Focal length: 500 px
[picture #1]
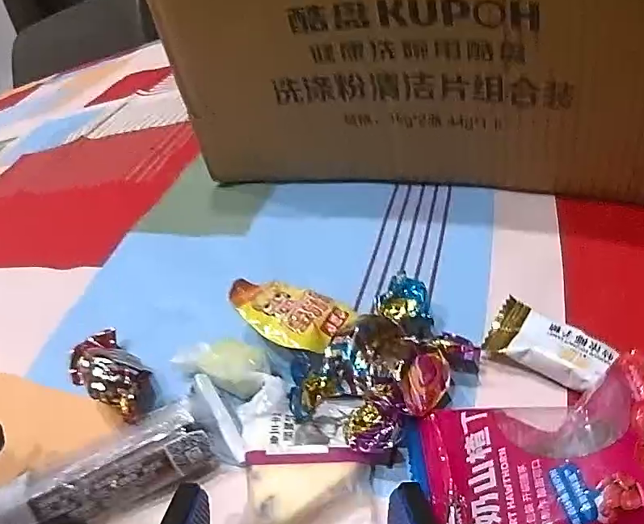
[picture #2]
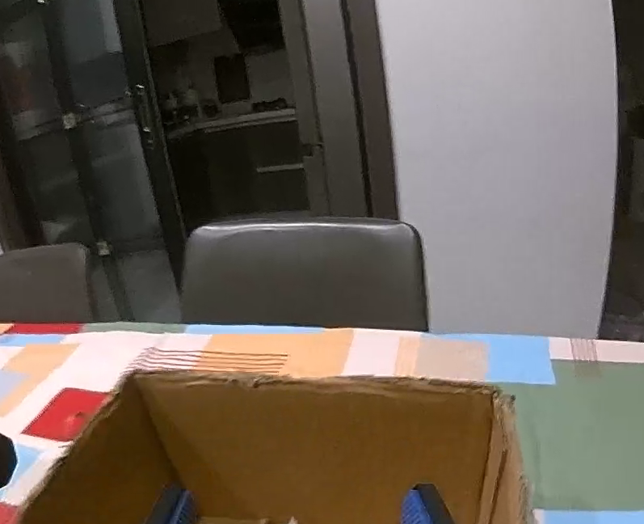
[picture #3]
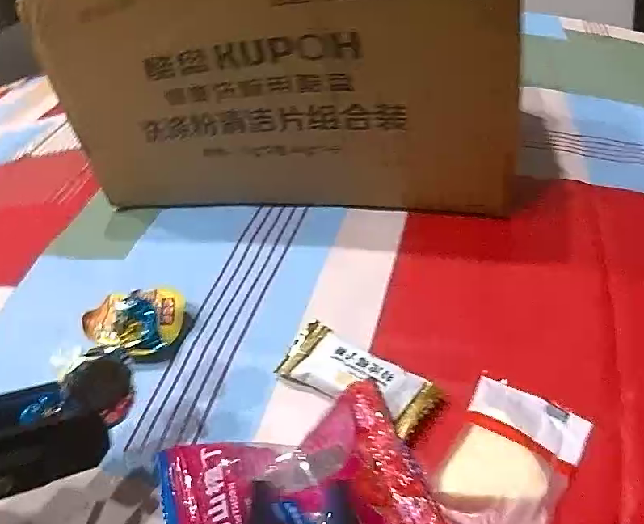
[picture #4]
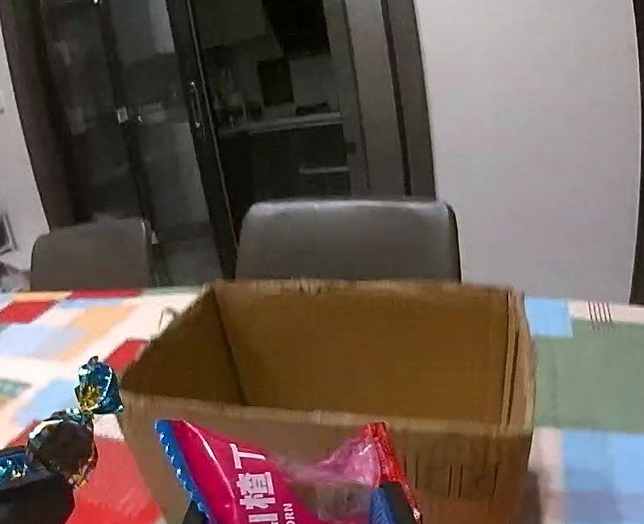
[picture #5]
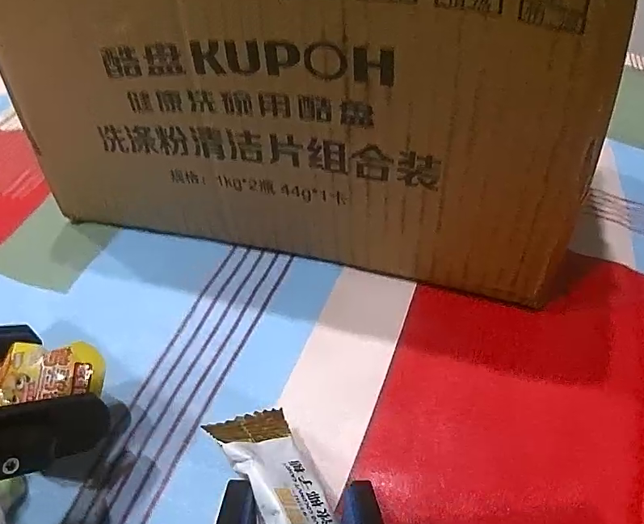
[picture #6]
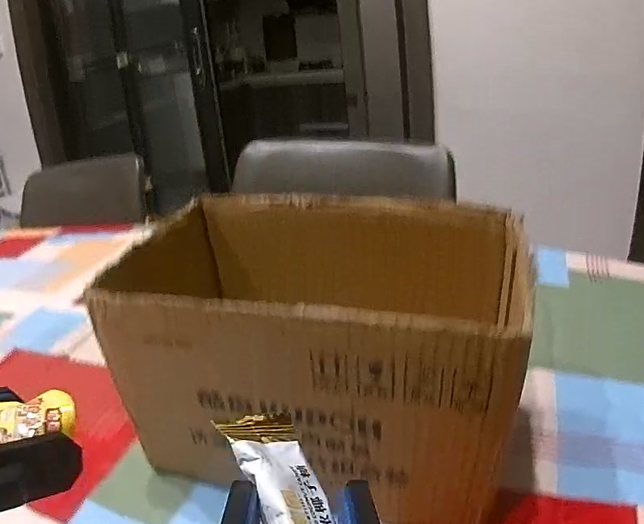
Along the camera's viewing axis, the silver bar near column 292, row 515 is 10.5 cm out.
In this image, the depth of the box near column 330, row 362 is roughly 21.8 cm.
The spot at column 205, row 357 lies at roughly 24.2 cm from the camera.
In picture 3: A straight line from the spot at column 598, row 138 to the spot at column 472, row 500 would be 25.9 cm long.
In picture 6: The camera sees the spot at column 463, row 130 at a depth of 131.2 cm.
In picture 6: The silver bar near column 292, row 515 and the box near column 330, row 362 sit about 11.4 cm from each other.
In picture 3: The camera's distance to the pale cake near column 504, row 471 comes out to 13.1 cm.
